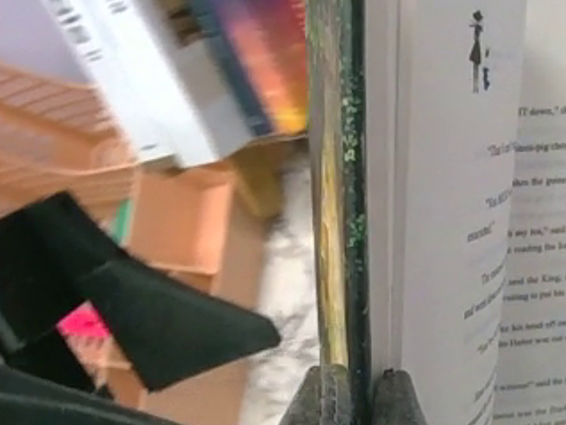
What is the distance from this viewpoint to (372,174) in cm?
11.9

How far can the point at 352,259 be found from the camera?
0.119 metres

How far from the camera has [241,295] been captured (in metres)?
0.627

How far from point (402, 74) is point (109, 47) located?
15.54 inches

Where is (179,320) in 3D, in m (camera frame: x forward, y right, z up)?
(0.350, -0.045, -0.048)

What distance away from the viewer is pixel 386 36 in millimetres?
115

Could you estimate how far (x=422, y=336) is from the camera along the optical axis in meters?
0.144

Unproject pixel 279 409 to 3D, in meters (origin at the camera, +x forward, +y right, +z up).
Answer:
(0.586, -0.002, -0.151)

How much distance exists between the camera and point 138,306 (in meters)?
0.355

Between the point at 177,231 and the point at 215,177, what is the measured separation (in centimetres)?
5.4

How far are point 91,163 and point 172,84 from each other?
44.7cm

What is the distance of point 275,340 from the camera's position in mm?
339

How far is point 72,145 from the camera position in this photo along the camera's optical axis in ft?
2.897

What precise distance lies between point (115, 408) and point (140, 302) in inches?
3.71

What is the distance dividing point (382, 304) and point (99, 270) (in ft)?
0.812

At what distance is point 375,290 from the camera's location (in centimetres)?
12.5

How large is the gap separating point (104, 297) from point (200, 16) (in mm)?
183

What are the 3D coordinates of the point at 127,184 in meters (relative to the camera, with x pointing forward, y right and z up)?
(0.738, -0.138, 0.023)
